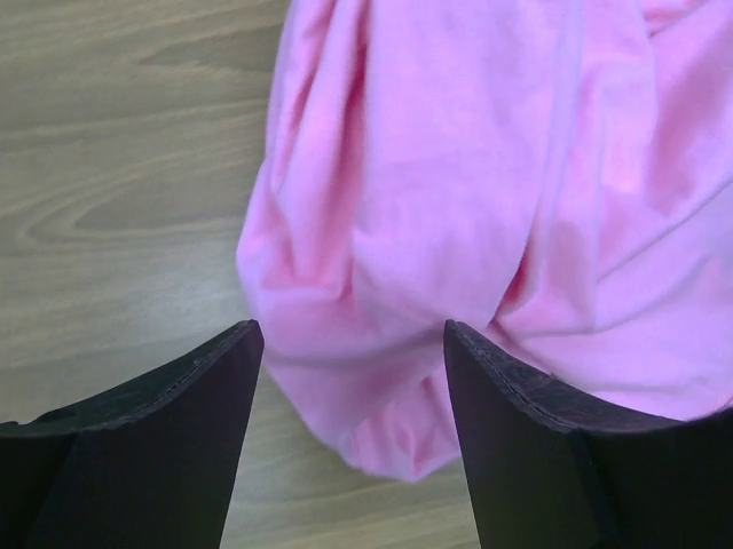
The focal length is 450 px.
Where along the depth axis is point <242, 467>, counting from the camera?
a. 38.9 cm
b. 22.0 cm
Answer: b. 22.0 cm
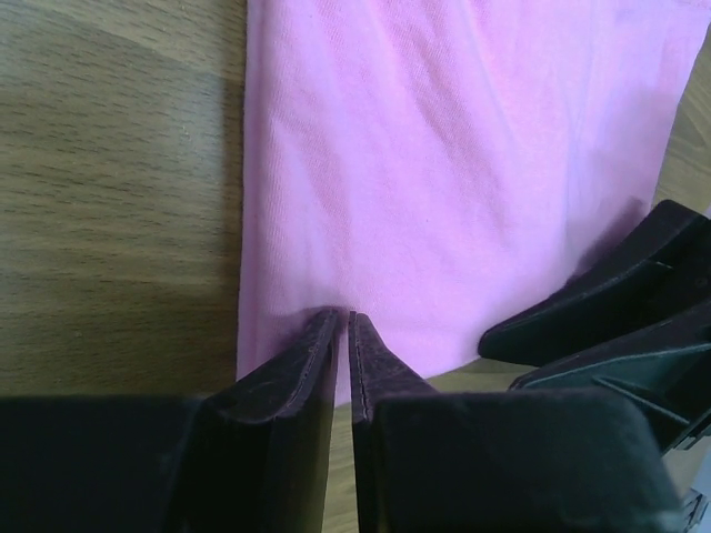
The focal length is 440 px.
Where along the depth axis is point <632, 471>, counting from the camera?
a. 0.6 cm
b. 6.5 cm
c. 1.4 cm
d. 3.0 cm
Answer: d. 3.0 cm
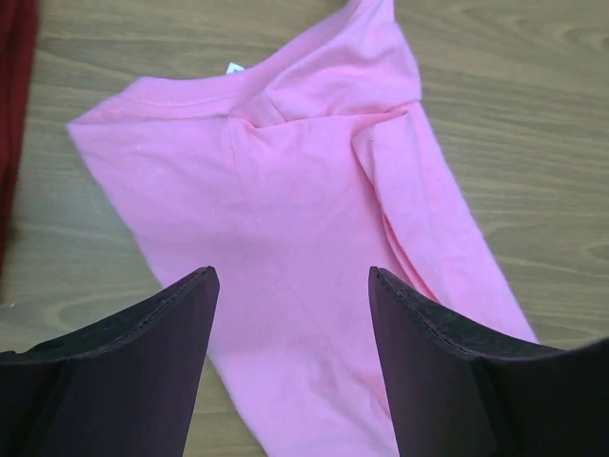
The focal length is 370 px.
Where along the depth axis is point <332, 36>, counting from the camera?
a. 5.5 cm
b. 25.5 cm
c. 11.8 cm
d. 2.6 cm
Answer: b. 25.5 cm
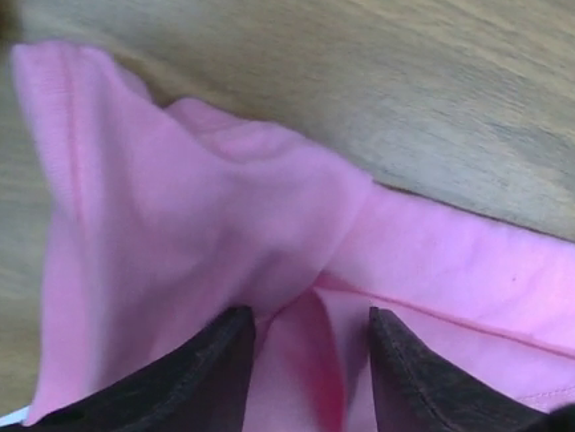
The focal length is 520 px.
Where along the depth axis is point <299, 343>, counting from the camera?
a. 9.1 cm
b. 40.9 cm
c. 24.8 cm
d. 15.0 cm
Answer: d. 15.0 cm
